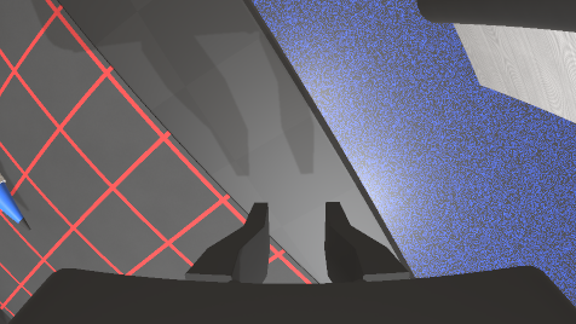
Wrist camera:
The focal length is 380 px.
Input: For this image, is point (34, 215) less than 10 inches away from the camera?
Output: Yep
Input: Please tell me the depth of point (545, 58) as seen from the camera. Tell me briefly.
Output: It's about 18.0 inches away.
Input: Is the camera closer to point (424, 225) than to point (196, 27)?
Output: Nope
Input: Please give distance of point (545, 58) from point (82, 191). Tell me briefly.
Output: Straight line: 23.4 inches.
